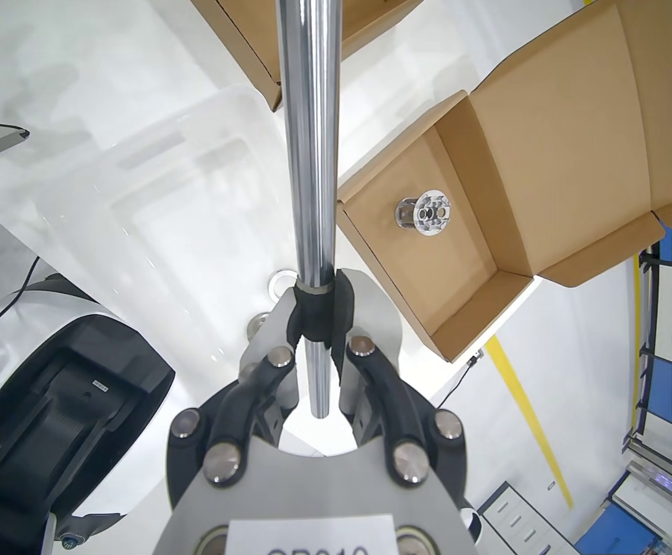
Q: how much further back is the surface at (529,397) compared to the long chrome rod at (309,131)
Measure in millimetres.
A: about 1707mm
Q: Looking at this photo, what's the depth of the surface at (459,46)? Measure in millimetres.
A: about 345mm
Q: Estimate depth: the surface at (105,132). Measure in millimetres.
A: about 248mm
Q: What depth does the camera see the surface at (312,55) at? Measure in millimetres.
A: about 60mm
